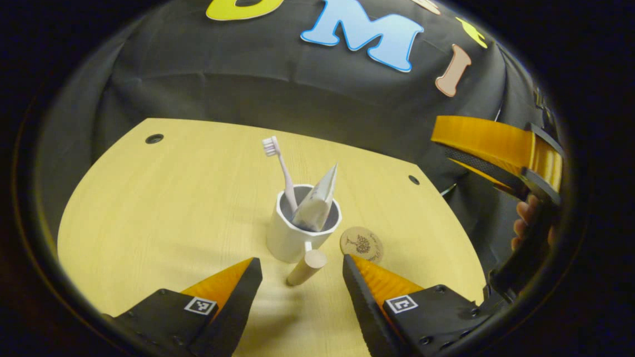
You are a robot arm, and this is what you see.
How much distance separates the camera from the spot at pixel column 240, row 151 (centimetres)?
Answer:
roughly 44.4 cm
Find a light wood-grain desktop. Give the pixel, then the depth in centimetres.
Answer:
column 169, row 202, 24.3 cm
